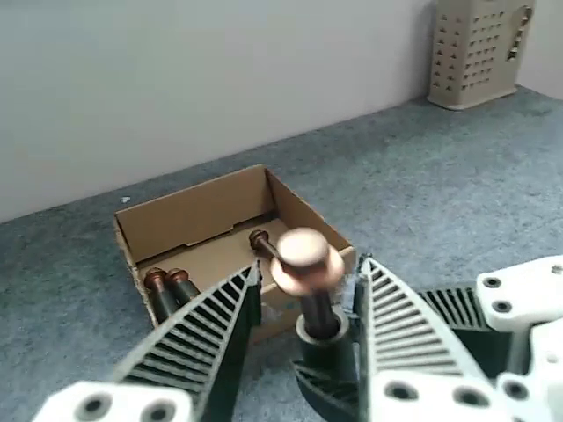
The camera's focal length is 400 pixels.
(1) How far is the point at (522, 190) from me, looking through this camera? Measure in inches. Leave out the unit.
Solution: 17.2
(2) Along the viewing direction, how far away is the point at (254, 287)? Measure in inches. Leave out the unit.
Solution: 4.7
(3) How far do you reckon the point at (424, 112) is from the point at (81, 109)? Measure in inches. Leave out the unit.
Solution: 18.8
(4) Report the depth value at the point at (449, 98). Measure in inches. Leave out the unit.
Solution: 24.3
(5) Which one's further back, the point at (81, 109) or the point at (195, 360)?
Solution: point at (81, 109)
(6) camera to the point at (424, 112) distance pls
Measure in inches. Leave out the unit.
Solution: 24.3
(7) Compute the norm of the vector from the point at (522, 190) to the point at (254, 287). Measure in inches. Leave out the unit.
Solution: 16.6
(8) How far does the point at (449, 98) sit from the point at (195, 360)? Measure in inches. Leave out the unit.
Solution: 24.9
